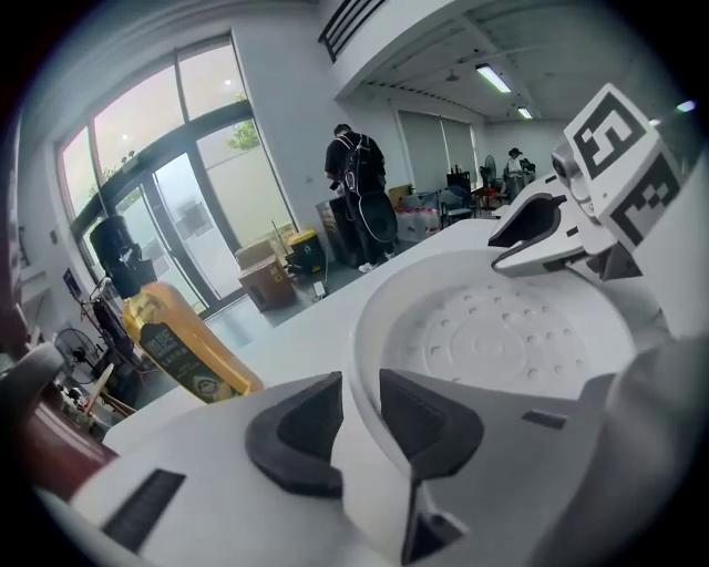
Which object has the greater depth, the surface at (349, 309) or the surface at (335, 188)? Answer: Probably the surface at (335, 188).
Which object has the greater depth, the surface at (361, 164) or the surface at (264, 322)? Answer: Probably the surface at (264, 322).
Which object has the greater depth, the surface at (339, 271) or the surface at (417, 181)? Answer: Probably the surface at (417, 181).
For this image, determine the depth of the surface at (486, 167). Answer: Somewhere near 334 cm.
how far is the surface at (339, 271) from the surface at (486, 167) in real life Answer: approx 505 cm
